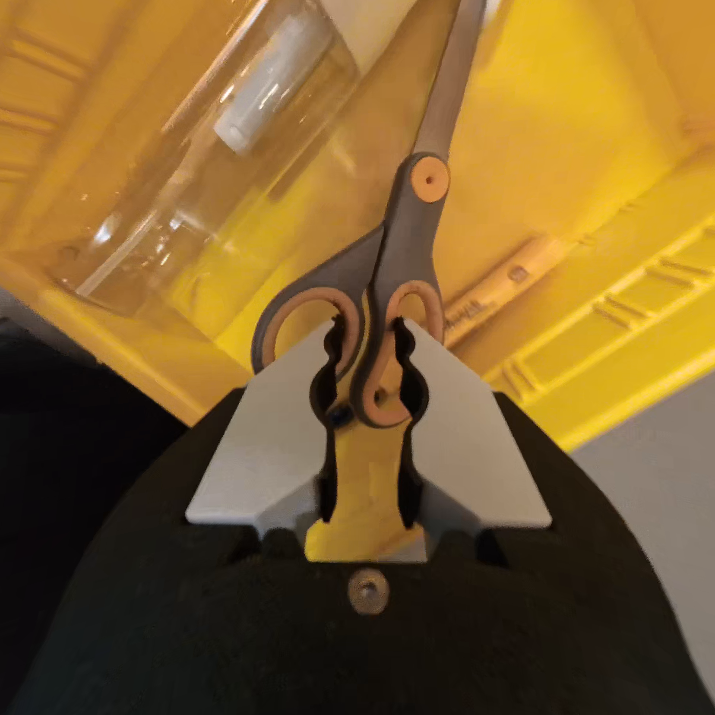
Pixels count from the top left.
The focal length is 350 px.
<question>Could you check which is nearer to the camera, the spot at pixel (603, 310) or the spot at pixel (470, 303)? Format: JSON</question>
<answer>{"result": "spot at pixel (603, 310)"}</answer>
<question>If you stretched a string from the spot at pixel (603, 310) straight to the spot at pixel (65, 157), how long would it be? I need it in inches. Format: JSON</question>
<answer>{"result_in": 9.0}</answer>
<question>I want to know how far the spot at pixel (541, 434) is from the camera. I need it in inches. Format: JSON</question>
<answer>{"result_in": 3.1}</answer>
<question>distance from camera to the spot at pixel (204, 519)? I need it in inches. Format: JSON</question>
<answer>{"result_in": 2.6}</answer>
